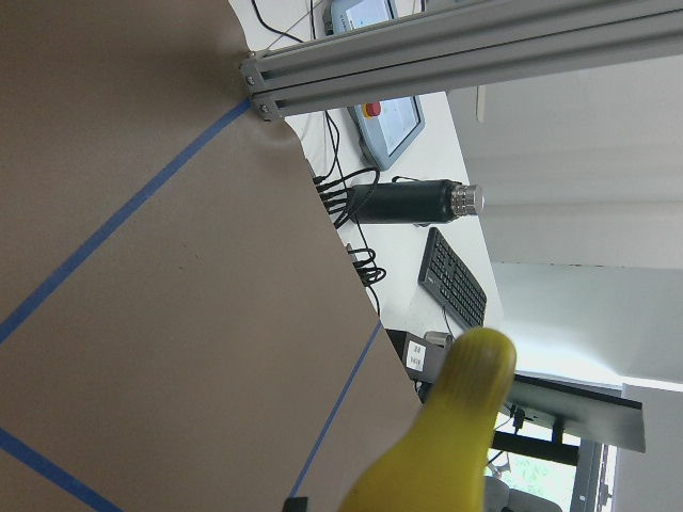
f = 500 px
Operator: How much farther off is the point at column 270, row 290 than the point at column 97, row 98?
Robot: 17.4 cm
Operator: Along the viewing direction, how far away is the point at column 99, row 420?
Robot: 39.7 cm
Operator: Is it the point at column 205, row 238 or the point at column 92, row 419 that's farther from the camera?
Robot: the point at column 205, row 238
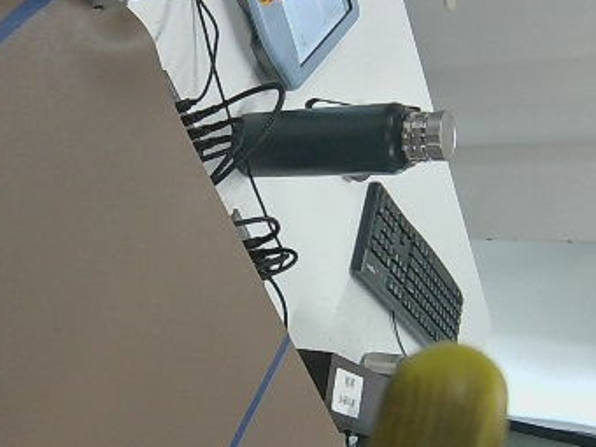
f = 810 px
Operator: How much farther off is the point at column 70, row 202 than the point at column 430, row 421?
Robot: 34.3 cm
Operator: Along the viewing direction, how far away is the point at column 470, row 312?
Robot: 165.5 cm
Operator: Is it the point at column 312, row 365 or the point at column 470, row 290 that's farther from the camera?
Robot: the point at column 470, row 290
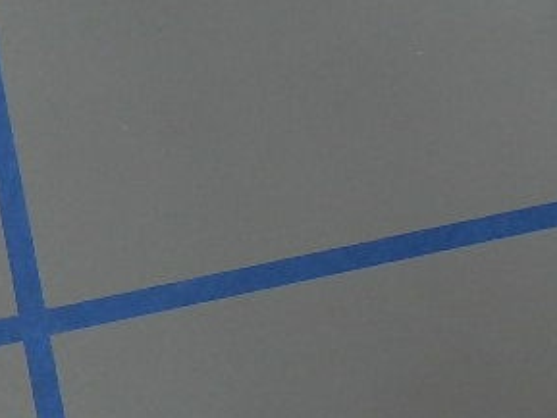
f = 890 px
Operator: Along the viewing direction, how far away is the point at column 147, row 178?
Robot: 35.9 cm
